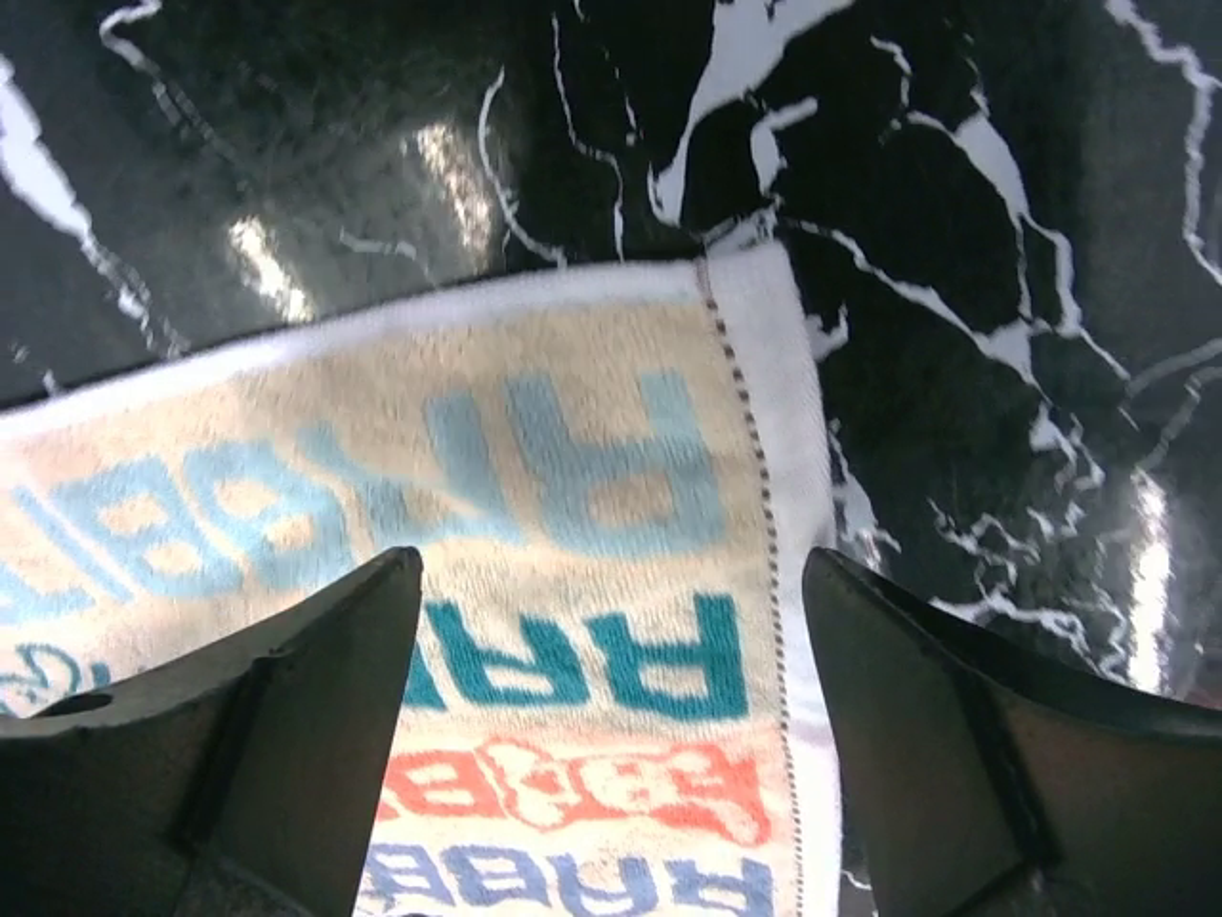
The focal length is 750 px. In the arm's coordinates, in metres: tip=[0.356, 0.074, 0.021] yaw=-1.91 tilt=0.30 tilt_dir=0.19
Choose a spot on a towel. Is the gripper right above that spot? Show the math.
Towel: pixel (592, 444)
Spot straight below the gripper: (617, 530)
Gap right in the picture ≈ -0.005 m
Gap up in the picture ≈ 0.020 m
Picture right, in the arm's axes = (cos(yaw), sin(yaw)) = (cos(-1.91), sin(-1.91)) = (-0.333, -0.943)
Picture up, in the arm's axes = (-sin(yaw), cos(yaw)) = (0.943, -0.333)
Move = gap right * picture right + gap up * picture up = -0.005 * (-0.333, -0.943) + 0.020 * (0.943, -0.333) = (0.021, -0.002) m
Goal = tip + move = (0.356, 0.074) + (0.021, -0.002) = (0.377, 0.072) m
Length of the move = sqrt(0.021^2 + (-0.002)^2) = 0.021 m
Lined up (within 0.02 m)? 0.021 >= 0.02, so no
